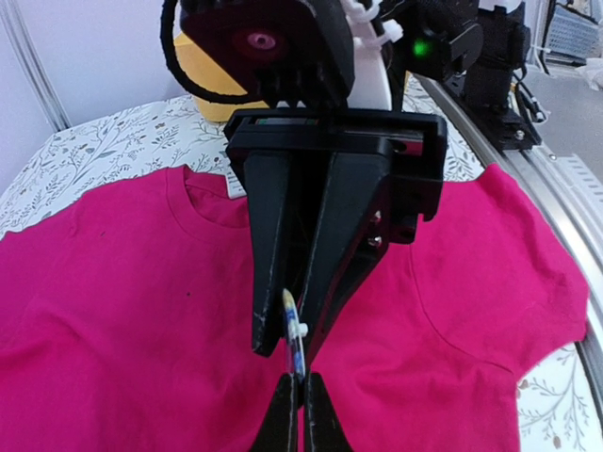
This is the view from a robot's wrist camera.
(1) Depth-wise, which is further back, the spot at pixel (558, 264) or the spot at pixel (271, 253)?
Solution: spot at pixel (558, 264)
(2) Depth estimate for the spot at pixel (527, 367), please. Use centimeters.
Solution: 14.9
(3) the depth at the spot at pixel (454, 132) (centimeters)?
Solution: 32.9
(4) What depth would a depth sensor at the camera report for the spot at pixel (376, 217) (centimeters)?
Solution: 12.8
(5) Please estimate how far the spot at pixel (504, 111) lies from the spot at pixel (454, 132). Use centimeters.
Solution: 8.7
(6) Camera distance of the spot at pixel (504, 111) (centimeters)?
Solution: 32.9
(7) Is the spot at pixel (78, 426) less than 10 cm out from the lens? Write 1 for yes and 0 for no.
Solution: 0
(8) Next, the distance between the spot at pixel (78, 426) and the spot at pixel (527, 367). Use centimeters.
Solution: 29.3
